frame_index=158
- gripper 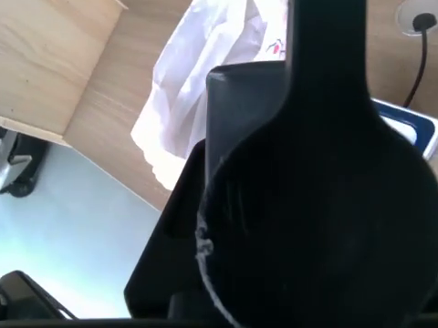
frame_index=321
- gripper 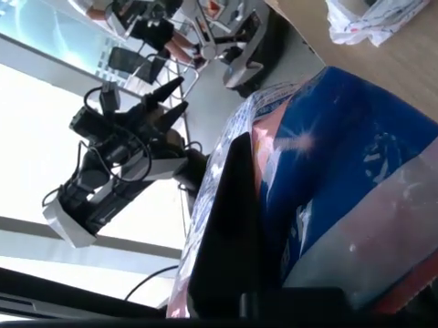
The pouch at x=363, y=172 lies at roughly 68 millimetres from the camera.
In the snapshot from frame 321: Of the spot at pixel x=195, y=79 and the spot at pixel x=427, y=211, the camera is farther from the spot at pixel x=195, y=79.
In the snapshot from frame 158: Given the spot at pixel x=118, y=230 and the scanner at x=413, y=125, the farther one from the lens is the spot at pixel x=118, y=230.
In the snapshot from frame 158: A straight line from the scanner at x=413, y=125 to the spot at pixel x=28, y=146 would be 2043 millimetres long.
